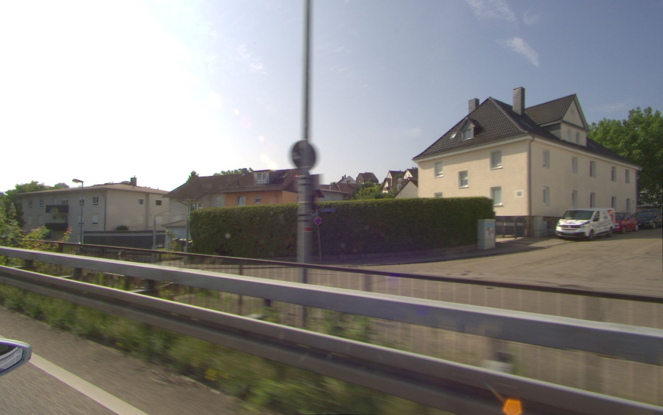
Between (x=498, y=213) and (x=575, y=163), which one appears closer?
(x=498, y=213)

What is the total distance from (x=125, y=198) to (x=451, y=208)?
4921cm

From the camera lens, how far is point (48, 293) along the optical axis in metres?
4.98

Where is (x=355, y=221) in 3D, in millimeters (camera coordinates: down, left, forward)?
(396, -1292, 18676)

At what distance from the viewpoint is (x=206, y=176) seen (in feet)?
162

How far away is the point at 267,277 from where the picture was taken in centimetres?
1445

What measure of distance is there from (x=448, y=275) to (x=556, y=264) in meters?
4.43

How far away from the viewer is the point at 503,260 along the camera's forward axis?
14.9 meters

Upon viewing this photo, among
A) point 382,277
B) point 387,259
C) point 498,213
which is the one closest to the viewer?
point 382,277

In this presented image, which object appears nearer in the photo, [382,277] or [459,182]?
[382,277]

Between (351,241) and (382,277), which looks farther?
(351,241)

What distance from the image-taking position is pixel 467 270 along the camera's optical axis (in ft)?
42.2

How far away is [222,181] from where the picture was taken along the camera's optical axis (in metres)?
45.4

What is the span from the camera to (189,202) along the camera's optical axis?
140 feet

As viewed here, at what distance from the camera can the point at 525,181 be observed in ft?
79.2

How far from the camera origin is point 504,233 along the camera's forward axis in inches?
884

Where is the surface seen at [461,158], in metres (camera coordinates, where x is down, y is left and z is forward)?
(-4.48, -10.98, 28.67)

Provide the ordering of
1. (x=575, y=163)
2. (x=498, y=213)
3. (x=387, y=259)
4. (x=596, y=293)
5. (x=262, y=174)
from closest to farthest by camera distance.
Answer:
(x=596, y=293)
(x=387, y=259)
(x=498, y=213)
(x=575, y=163)
(x=262, y=174)

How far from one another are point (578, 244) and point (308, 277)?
1685 cm

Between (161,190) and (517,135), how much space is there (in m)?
55.9

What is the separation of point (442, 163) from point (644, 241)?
14835mm

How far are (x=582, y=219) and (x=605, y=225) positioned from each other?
78.0 inches

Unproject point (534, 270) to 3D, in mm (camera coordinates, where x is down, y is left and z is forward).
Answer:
(1922, -7163, 12023)
